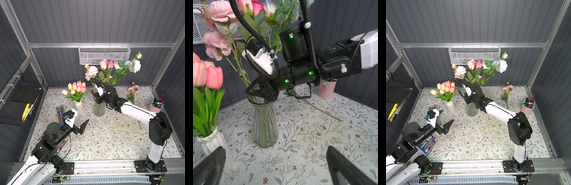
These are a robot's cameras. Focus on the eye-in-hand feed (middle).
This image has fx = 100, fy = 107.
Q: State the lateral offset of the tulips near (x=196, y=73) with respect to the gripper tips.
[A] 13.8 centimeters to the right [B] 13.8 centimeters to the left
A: [B]
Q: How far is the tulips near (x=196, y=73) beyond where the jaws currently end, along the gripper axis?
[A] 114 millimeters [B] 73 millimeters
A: [A]
